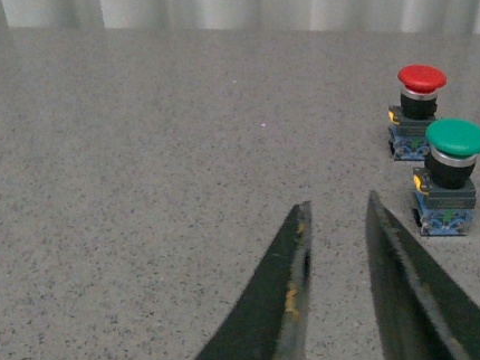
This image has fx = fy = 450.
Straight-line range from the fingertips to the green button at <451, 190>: two hundred twelve millimetres.
